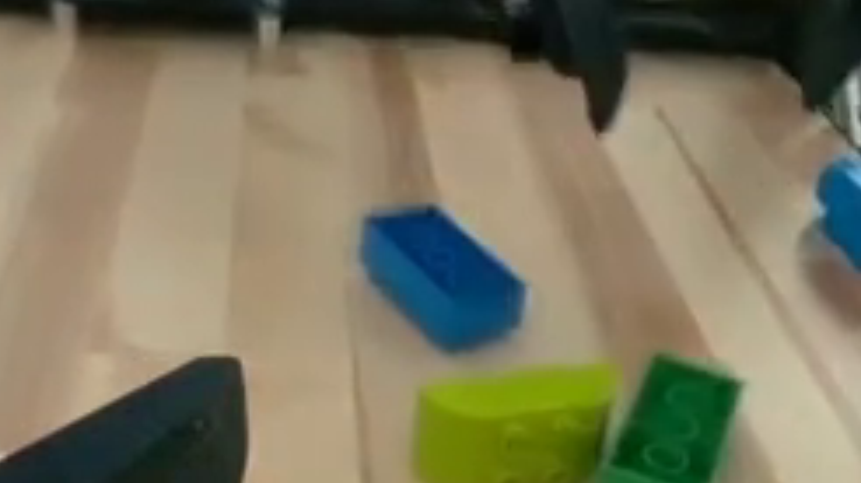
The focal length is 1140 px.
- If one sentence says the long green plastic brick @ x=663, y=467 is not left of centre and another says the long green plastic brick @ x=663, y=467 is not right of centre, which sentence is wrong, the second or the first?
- The second.
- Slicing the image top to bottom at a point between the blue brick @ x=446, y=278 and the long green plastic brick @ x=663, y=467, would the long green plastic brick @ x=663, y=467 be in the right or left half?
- Right.
